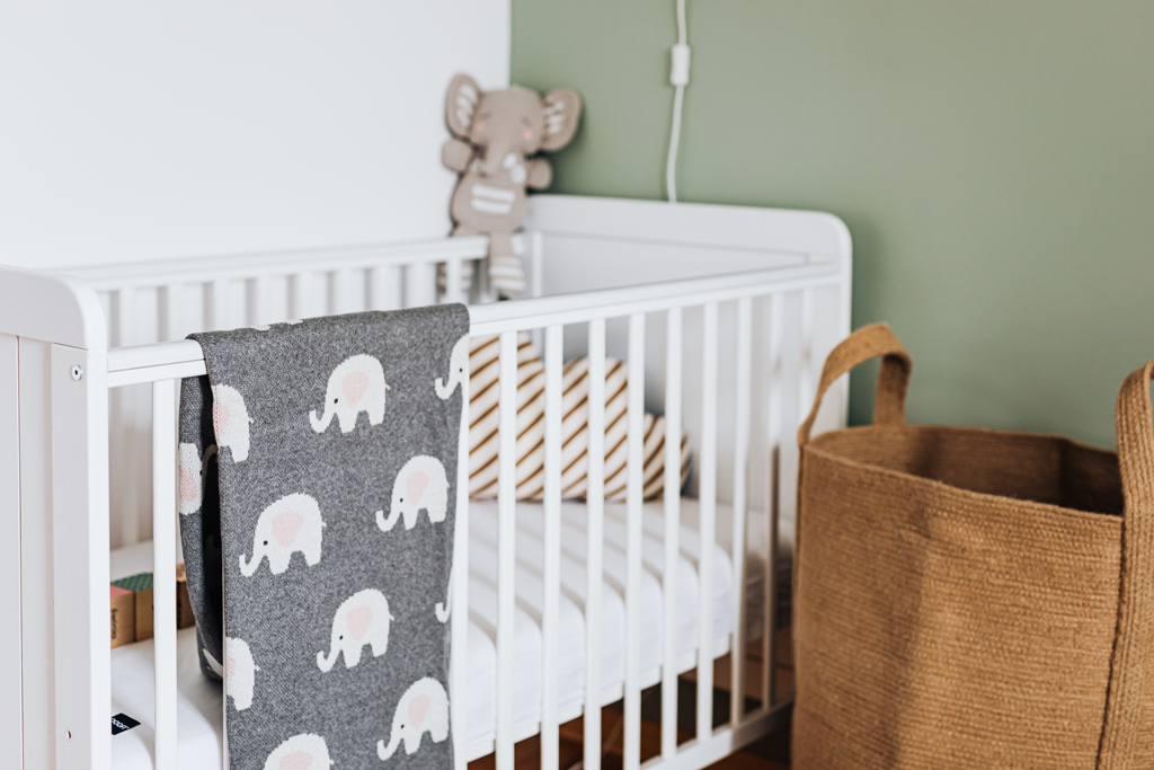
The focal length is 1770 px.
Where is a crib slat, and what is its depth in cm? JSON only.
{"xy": [672, 532], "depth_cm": 219.7}
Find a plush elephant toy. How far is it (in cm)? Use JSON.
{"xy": [500, 162], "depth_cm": 270.7}
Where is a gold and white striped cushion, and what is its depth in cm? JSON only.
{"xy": [568, 427], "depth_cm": 245.1}
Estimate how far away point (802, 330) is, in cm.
241.2
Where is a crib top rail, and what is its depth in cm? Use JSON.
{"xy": [517, 315], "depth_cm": 195.6}
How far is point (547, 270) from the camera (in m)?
2.796
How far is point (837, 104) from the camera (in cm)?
246.6
